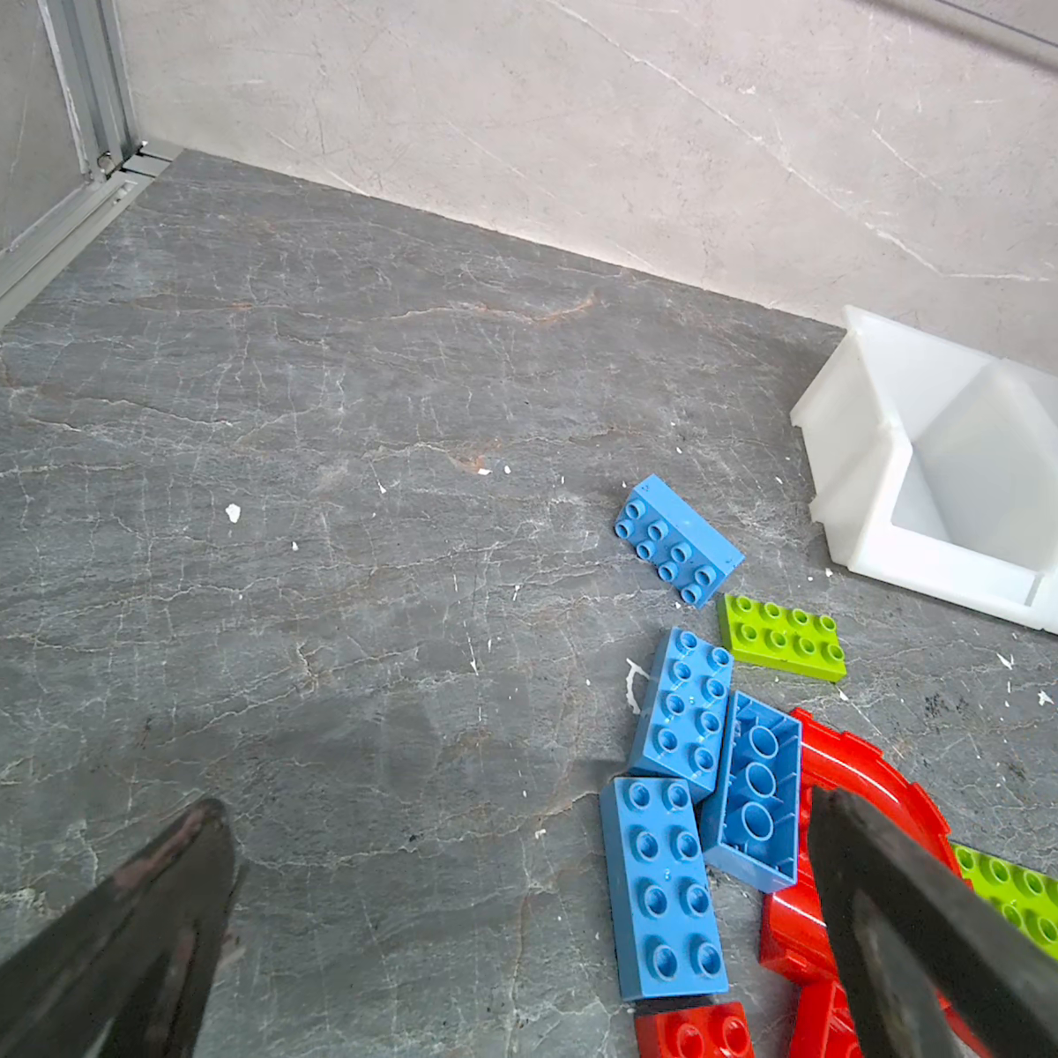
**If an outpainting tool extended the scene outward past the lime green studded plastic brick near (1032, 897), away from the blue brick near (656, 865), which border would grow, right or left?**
Right

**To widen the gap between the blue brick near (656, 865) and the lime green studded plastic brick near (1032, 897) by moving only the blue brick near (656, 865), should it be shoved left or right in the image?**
Left

